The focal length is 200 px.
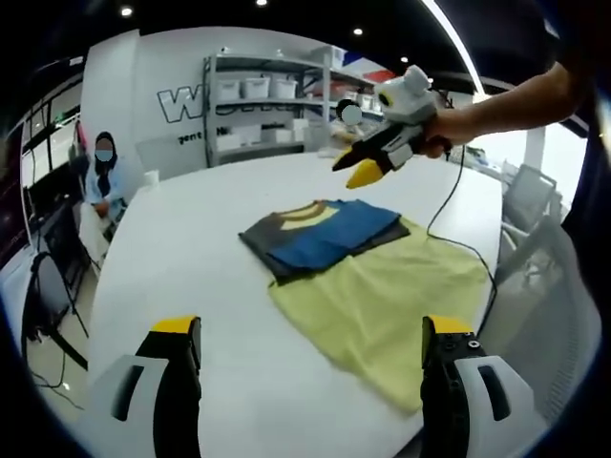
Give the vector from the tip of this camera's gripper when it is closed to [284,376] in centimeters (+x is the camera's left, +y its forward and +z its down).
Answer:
(2.2, 3.6, 9.5)

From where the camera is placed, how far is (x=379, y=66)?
3382 mm

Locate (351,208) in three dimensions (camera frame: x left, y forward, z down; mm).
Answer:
(-104, 490, -50)

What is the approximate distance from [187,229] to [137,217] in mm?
265

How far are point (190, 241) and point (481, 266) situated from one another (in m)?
0.58

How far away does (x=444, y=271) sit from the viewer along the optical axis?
0.934ft

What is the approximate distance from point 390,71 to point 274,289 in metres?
5.59

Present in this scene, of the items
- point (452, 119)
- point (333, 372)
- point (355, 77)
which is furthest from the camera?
point (355, 77)

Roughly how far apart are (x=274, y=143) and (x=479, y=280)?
2414 mm

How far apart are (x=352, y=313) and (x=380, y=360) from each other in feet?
0.23

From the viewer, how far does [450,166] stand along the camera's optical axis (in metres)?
1.35

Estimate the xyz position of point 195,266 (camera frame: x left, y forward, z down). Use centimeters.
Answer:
(19.2, 29.9, 6.4)

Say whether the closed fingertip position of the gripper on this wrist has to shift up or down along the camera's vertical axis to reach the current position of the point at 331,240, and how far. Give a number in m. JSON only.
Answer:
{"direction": "up", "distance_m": 0.029}

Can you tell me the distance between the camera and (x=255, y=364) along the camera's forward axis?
17.0 cm

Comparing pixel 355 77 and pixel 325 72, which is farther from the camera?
pixel 355 77

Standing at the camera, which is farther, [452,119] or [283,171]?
[283,171]

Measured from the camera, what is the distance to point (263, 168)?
896 millimetres

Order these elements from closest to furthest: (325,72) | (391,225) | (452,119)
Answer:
(452,119) → (391,225) → (325,72)

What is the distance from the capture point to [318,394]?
0.14 metres

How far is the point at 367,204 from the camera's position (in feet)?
1.67

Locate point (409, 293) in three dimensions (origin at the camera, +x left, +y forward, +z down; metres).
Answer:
(-0.140, 0.251, 0.091)

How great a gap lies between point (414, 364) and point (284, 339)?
0.15 metres

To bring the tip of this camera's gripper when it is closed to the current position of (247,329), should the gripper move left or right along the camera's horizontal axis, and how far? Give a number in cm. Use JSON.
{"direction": "left", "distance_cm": 6.9}

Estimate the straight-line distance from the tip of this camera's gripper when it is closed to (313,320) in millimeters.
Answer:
114

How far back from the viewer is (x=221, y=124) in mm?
2230

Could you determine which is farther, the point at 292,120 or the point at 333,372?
the point at 292,120

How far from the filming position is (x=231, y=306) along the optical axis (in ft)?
0.77
